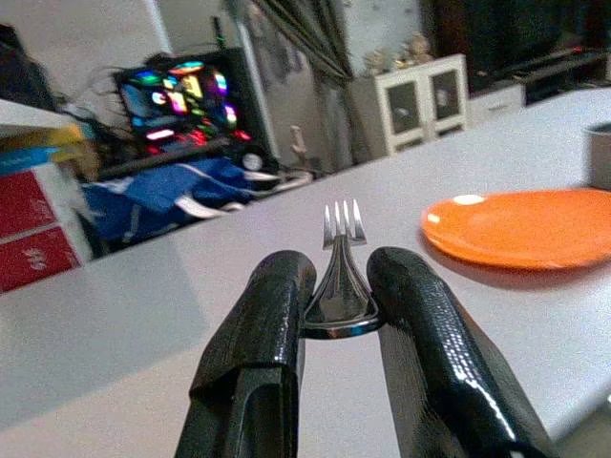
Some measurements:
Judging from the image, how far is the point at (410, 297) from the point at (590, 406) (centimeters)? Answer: 24.2 cm.
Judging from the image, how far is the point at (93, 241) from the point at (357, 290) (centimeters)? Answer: 88.2 cm.
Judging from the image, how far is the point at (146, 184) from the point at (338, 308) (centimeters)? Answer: 84.1 cm.
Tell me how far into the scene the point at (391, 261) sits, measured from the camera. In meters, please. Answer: 0.089 m.
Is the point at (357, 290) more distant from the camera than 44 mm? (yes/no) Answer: Yes.
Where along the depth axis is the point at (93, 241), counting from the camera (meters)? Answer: 0.838 m.
